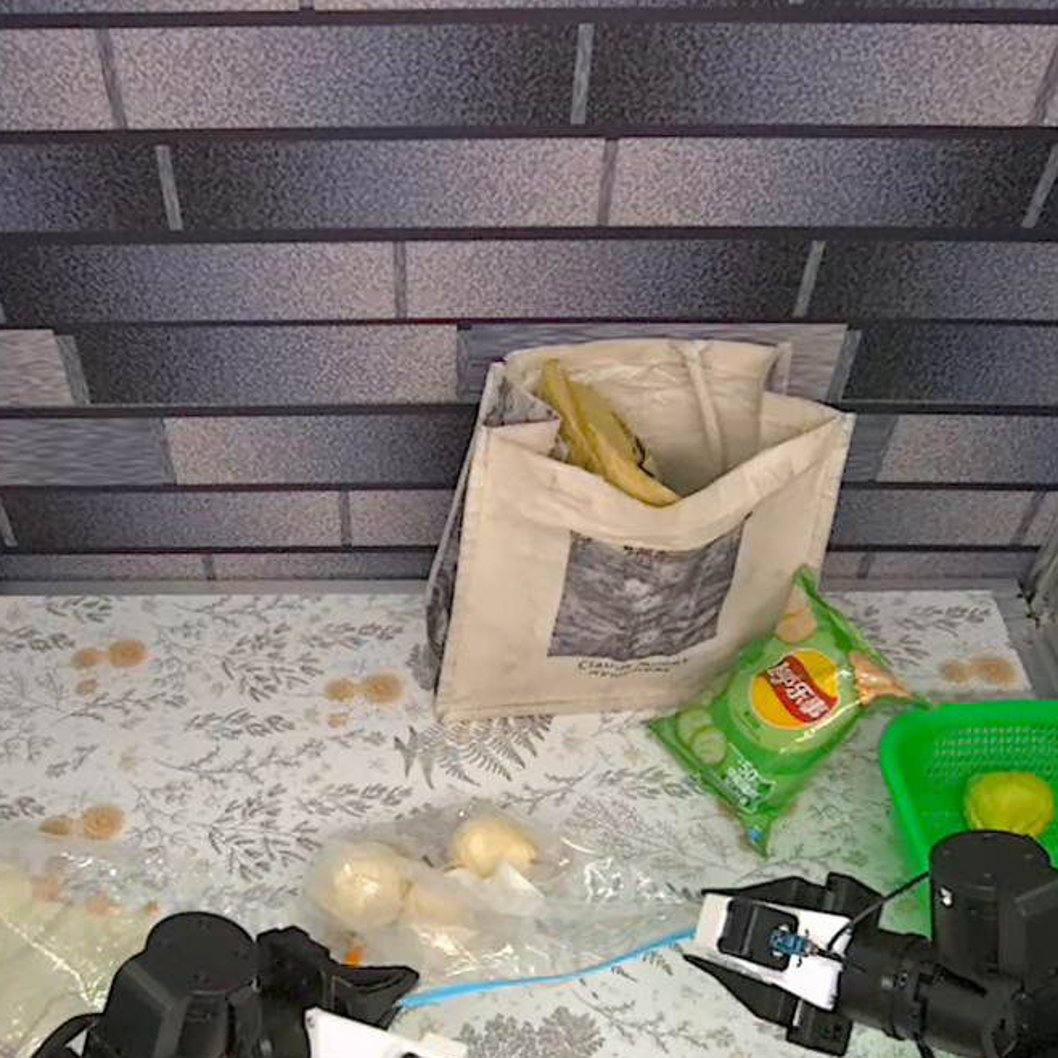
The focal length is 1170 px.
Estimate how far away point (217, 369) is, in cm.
107.6
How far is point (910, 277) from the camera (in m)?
1.01
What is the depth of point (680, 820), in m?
1.05
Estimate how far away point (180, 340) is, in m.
1.05
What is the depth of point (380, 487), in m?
1.19
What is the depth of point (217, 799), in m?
1.07
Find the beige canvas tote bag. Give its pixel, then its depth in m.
(613, 526), 0.911 m
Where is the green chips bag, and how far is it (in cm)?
(751, 740), 101.4 cm
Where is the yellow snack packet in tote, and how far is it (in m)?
(594, 431), 0.969 m
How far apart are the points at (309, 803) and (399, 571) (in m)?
0.32
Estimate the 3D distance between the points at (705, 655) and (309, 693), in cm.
38.2
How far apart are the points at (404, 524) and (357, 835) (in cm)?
35.0
